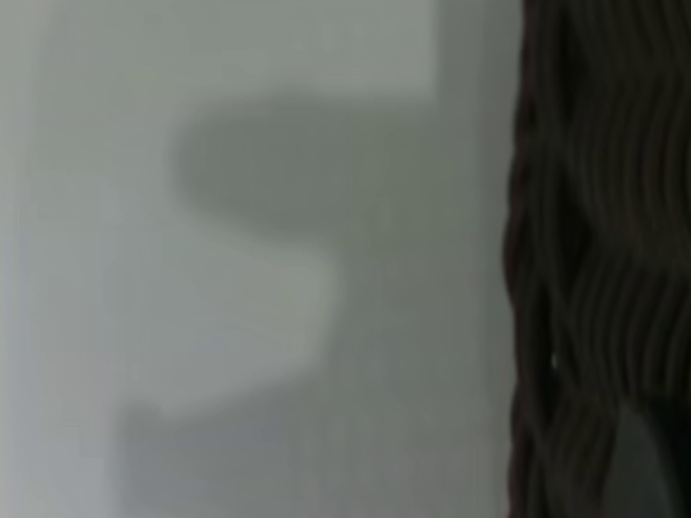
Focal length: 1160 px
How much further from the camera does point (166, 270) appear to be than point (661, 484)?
approx. 16.7 cm
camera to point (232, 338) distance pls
approx. 27.5 cm
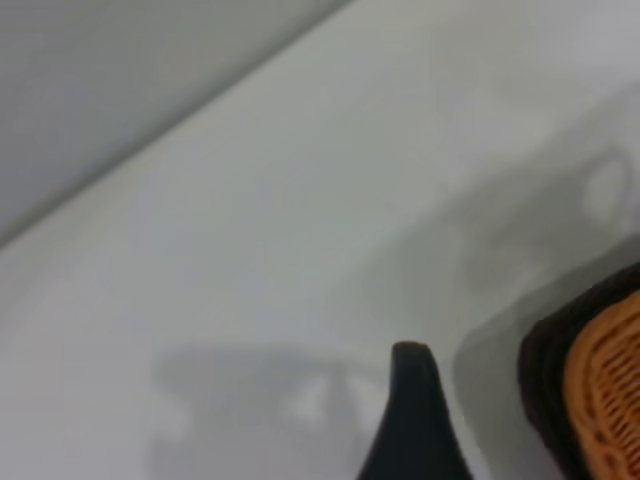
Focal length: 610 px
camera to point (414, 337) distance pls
approx. 44.9 cm
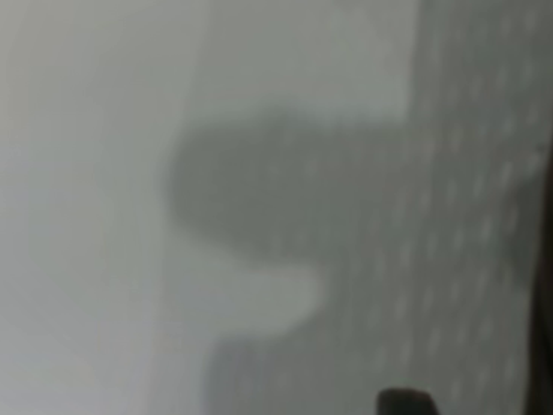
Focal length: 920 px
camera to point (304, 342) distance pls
approx. 21.4 cm
